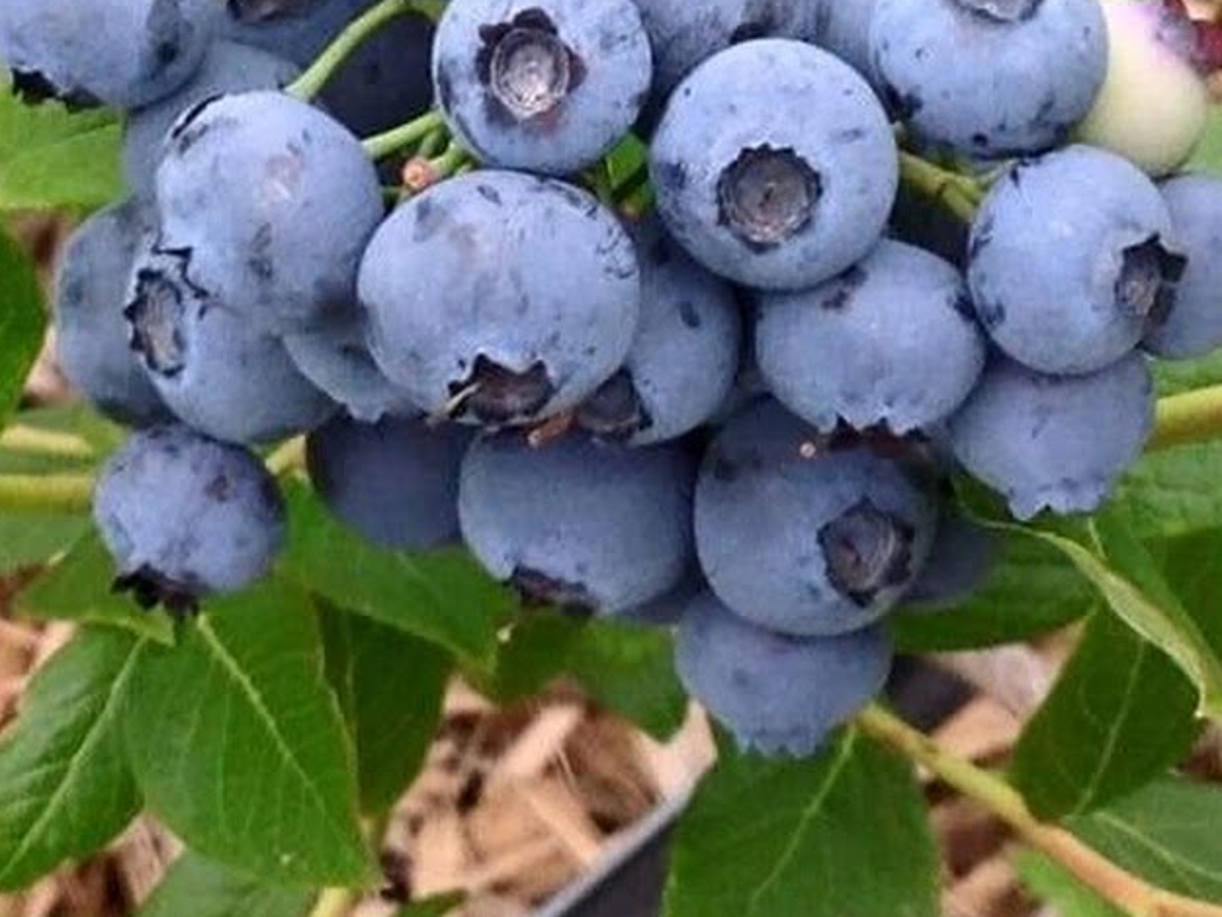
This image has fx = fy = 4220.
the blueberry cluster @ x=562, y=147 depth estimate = 9.6 inches
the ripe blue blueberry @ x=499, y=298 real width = 0.6 inches
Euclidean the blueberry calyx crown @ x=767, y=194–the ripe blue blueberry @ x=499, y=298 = 0.7 inches
